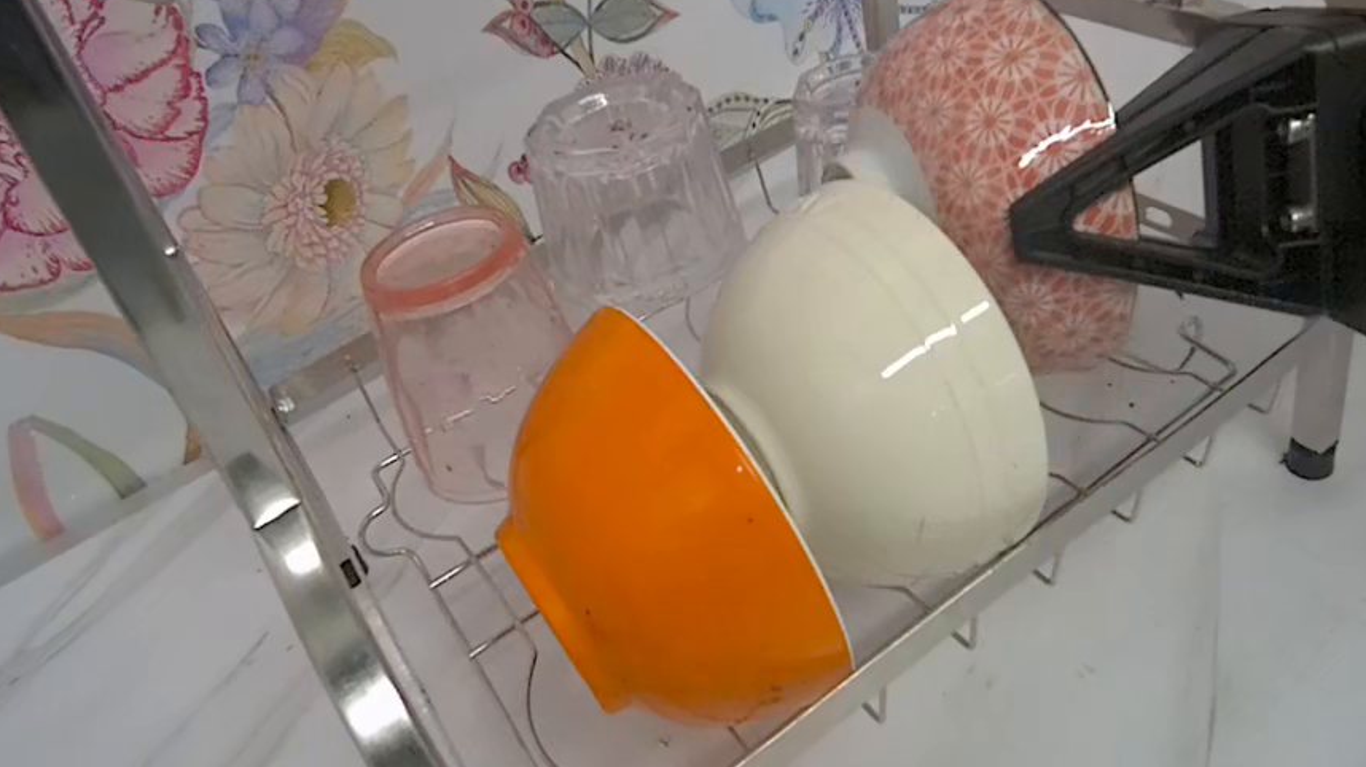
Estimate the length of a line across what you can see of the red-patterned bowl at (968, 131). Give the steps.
True size ~ 5.0 cm
Edges: (943, 229), (1111, 120)
Size in pixels = sqrt((1111 - 943)**2 + (229 - 120)**2) = 200 px
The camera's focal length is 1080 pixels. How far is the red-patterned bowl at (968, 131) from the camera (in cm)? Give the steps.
Depth = focal length * true size / size in pixels = 1080 * 5.0 / 200 = 27.0 cm
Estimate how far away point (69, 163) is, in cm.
19.1
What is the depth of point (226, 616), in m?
0.444
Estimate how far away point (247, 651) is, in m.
0.428
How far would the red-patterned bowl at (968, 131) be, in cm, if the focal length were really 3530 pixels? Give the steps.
Depth = focal length * true size / size in pixels = 3530 * 5.0 / 200 = 88.2 cm
